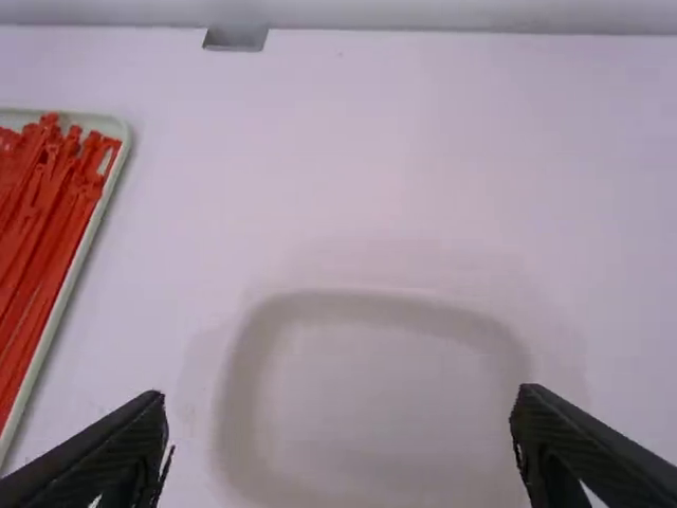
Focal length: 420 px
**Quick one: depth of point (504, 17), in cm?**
38.3cm

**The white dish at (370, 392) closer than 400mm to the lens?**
yes

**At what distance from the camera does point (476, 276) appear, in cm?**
30.0cm

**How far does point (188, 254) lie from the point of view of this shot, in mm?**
330mm

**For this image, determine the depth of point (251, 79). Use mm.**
394mm

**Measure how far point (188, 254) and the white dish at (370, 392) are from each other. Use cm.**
17.7cm

